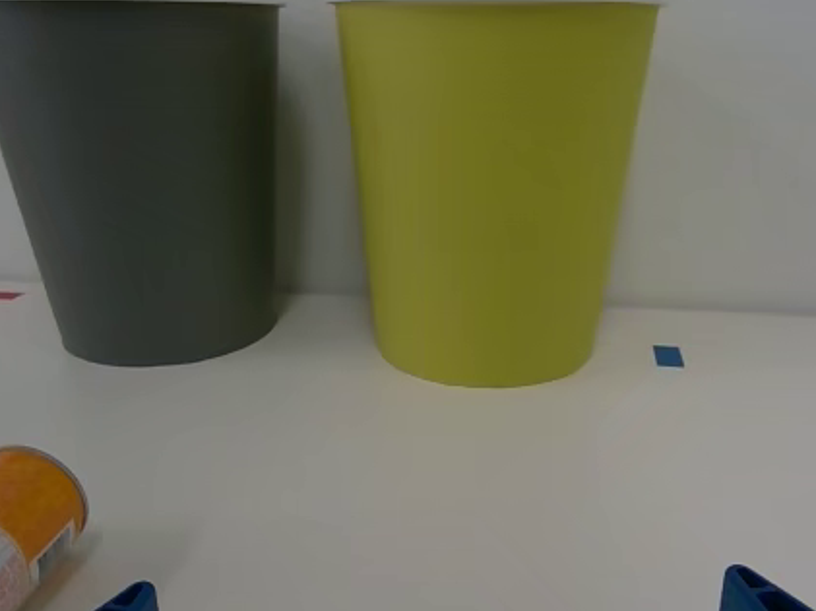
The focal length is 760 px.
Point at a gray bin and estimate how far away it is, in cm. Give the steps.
Location: (144, 173)
Endpoints: (128, 0), (128, 363)
Span in pixels = 363 - 0 = 363 px
Real span ≈ 22.8 cm
Depth = focal length × real span / span in pixels = 760 × 22.8 / 363 = 47.7 cm
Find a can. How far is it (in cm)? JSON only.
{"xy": [28, 514], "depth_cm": 29.1}
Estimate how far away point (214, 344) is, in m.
0.535
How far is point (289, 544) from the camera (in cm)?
34.4
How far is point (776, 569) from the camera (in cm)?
33.0
